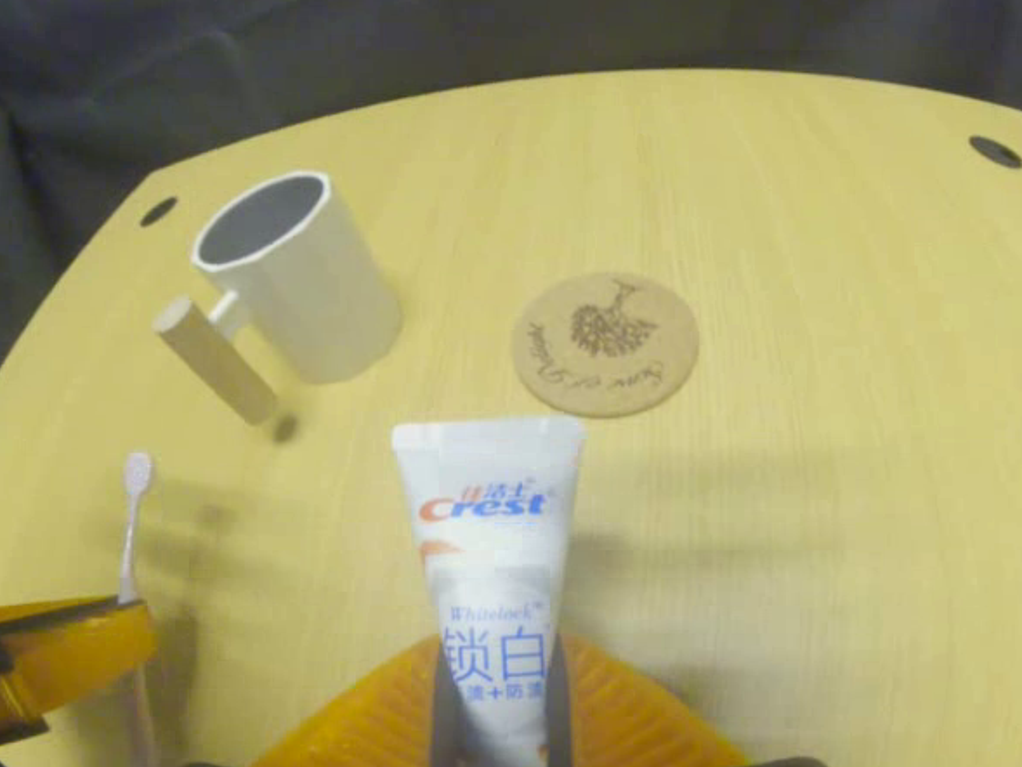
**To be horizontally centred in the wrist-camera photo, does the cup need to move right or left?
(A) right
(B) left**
A

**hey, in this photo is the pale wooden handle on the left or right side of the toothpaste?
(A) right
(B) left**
B

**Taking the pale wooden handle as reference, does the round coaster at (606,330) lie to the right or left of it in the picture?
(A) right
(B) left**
A

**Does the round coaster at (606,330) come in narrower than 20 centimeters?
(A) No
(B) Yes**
B

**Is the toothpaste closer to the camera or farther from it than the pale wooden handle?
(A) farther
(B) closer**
B

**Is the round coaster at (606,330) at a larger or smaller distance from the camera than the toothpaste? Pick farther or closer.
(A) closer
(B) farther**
B

